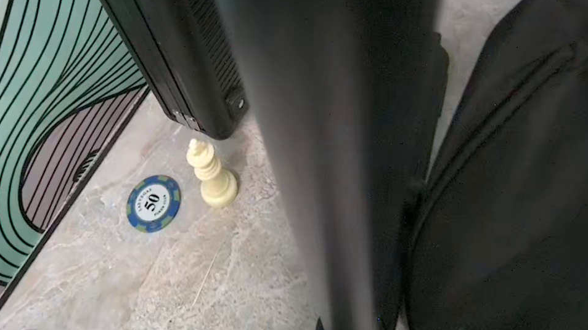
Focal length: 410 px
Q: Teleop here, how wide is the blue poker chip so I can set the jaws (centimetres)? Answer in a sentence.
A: Side to side, the width of the blue poker chip is about 4.1cm.
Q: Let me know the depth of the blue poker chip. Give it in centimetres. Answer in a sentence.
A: From the viewpoint of this photo, the blue poker chip is 30.3cm away.
